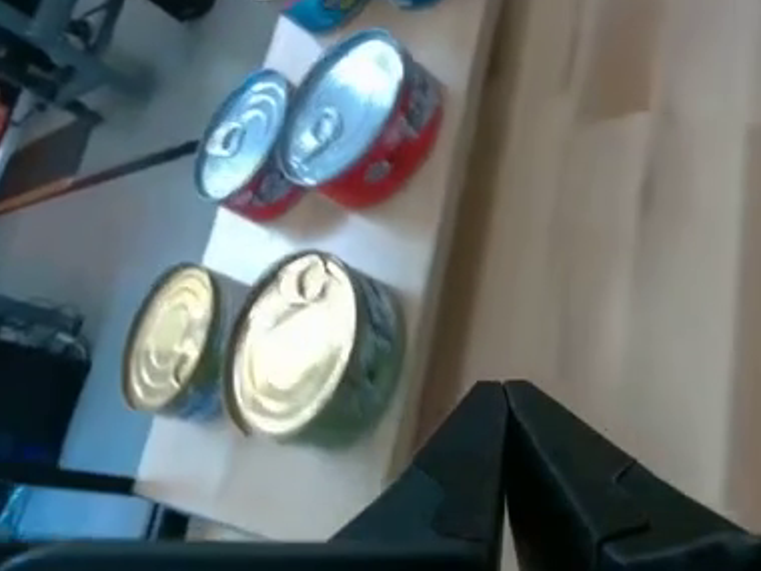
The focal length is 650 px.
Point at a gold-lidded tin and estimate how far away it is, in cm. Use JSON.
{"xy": [317, 347], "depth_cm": 26.7}
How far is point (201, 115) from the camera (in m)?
2.612
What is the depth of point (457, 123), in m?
0.311
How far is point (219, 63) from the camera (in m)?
2.697
